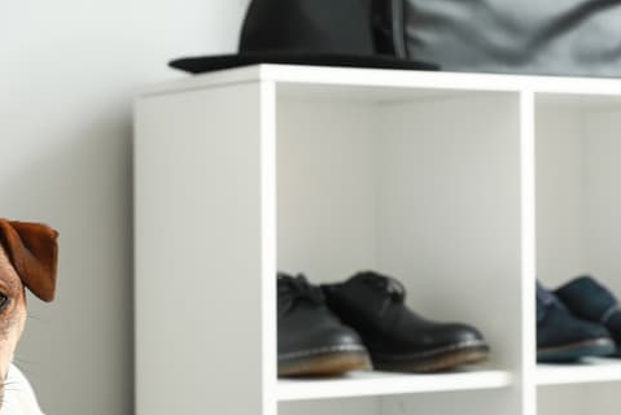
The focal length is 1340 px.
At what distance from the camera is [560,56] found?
81.5 inches

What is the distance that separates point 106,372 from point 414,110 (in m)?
0.61

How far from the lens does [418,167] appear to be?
204cm

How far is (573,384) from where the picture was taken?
7.52 ft

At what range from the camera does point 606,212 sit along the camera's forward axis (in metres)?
2.27

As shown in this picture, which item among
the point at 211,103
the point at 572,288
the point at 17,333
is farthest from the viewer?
the point at 572,288

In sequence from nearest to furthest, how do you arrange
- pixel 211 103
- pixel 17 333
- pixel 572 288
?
pixel 17 333 < pixel 211 103 < pixel 572 288

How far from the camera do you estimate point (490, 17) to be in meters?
2.03

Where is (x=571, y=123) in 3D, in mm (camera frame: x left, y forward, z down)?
(-445, 2306, -143)

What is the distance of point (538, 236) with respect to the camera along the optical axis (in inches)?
90.0

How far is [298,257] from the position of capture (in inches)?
82.5

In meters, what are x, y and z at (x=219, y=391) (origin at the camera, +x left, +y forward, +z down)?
(0.12, 1.74, 0.24)

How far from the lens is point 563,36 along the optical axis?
207 cm

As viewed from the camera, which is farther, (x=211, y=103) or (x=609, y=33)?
(x=609, y=33)

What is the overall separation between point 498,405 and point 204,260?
0.46 m

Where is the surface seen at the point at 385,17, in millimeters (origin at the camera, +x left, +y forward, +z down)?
(-110, 1976, -279)

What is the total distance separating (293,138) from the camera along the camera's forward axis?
2.09 metres

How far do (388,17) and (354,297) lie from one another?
0.42m

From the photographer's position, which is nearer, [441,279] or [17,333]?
[17,333]

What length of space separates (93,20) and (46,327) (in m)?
0.46

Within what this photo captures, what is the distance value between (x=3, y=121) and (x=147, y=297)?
330 mm

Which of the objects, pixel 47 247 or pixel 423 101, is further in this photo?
pixel 423 101

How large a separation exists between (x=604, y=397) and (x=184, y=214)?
2.77 feet
